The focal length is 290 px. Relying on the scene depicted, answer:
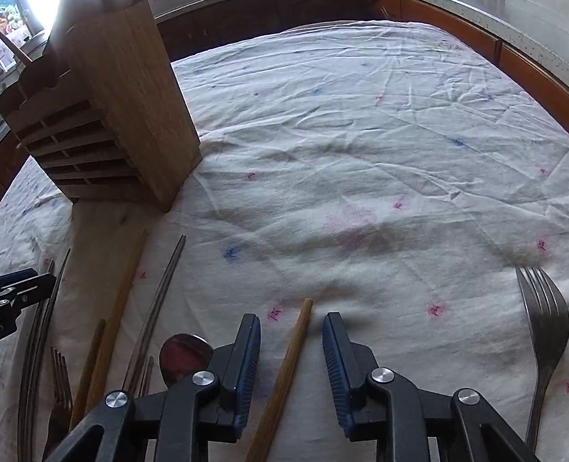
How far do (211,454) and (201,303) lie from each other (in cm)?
7.6

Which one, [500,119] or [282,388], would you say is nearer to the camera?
[282,388]

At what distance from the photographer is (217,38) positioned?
1.071 meters

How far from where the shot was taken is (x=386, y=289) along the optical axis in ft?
0.422

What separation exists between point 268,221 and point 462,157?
0.138 m

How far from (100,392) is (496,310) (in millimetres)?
209

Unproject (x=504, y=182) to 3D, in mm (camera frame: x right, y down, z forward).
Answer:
(143, -34, 150)

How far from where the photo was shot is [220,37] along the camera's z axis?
41.95 inches

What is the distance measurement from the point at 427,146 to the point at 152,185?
0.188 metres

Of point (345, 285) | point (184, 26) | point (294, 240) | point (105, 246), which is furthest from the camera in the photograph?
point (184, 26)

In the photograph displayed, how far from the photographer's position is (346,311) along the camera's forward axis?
0.415ft

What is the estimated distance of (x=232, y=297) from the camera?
142mm

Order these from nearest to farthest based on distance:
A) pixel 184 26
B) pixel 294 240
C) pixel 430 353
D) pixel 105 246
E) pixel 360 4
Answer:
pixel 430 353 < pixel 294 240 < pixel 105 246 < pixel 360 4 < pixel 184 26

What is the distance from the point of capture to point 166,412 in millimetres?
59

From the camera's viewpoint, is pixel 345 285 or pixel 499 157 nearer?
pixel 345 285

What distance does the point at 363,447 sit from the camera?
89mm

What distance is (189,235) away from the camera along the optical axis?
17.3 cm

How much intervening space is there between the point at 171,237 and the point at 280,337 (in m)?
0.096

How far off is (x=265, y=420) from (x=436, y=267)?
10.6 centimetres

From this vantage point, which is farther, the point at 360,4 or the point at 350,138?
the point at 360,4

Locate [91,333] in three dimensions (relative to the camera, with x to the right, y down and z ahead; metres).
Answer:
(-0.119, 0.061, 0.143)

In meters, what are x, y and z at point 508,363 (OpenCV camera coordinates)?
(0.100, 0.058, 0.092)

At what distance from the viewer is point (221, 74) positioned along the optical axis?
0.328 m
